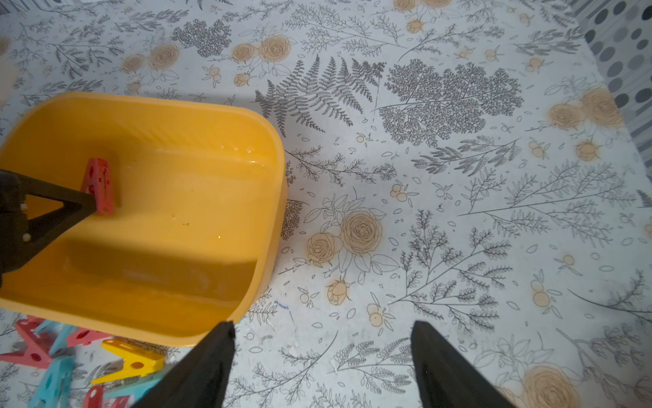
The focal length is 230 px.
Operator: The red clothespin at (96, 184) stays where it is. Does the teal clothespin at (53, 390) need to move up or down in the image to get there?
Robot: Up
Operator: which way should the gripper go, right or left, to line up with the red clothespin at (96, 184)?
Robot: Left
Operator: The camera is staying still. Which way should the teal clothespin at (53, 390) move so it's centred from side to side in the photo?
Robot: Right
